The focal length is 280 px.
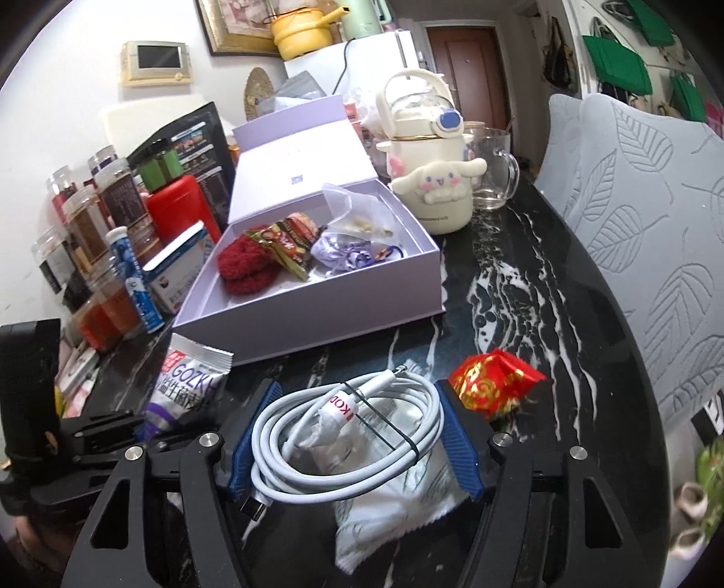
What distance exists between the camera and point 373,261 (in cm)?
26.5

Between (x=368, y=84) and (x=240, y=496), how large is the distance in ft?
3.78

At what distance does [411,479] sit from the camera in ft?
0.31

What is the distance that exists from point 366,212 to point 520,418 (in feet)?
0.75

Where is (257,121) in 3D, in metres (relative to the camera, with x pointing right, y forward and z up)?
(-0.192, 0.428, 0.363)

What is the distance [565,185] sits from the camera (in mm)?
539

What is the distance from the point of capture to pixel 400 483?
9.4 cm

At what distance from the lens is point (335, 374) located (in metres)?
0.20

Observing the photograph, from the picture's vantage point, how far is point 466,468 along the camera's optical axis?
0.07 m

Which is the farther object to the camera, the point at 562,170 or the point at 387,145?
the point at 562,170

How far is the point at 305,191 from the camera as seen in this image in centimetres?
36.1

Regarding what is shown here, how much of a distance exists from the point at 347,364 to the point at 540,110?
324.1 centimetres

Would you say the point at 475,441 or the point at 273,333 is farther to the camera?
the point at 273,333

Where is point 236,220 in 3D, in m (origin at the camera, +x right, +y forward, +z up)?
(-0.173, 0.364, 0.127)

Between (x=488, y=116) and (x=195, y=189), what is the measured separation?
3923 mm

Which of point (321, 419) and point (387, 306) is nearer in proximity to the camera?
point (321, 419)

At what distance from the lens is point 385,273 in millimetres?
192
